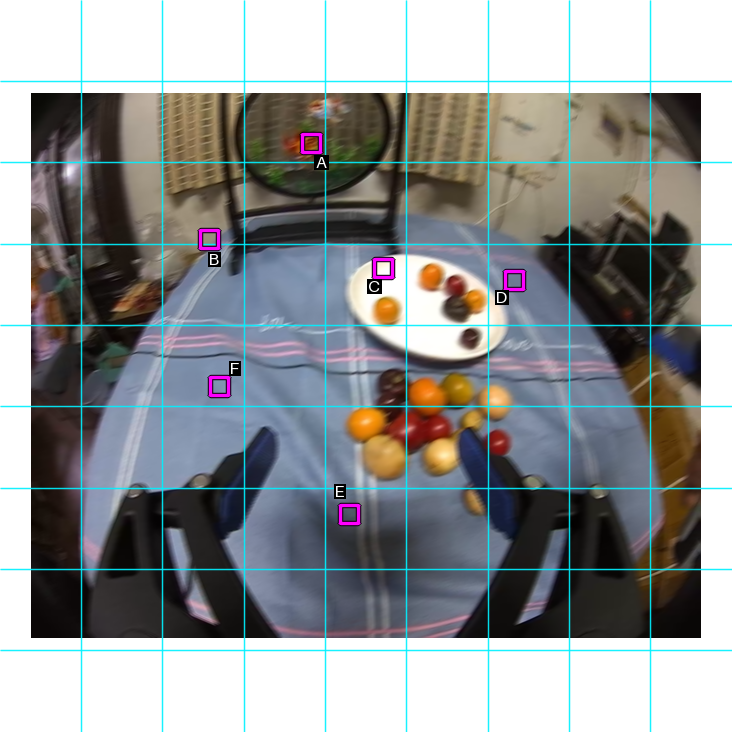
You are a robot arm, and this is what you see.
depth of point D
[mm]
479
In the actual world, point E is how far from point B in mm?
1403
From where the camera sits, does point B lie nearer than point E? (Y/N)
N
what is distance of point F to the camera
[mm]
287
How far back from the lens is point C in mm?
440
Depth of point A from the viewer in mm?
349
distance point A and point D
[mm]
504
